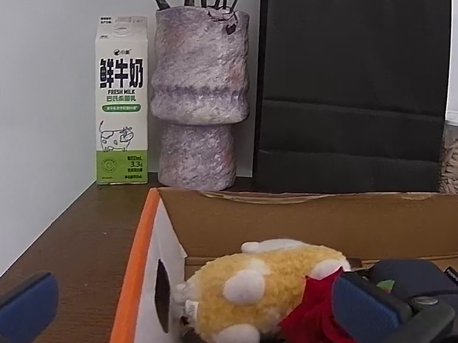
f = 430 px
range the yellow plush toy at x=235, y=300 to the milk carton at x=124, y=34: 43 centimeters.
the milk carton at x=124, y=34 grasp width: 7 centimeters.
farther target (the black paper bag at x=354, y=37, the yellow plush toy at x=235, y=300): The black paper bag.
approx. length of the milk carton at x=124, y=34: 23 centimeters.
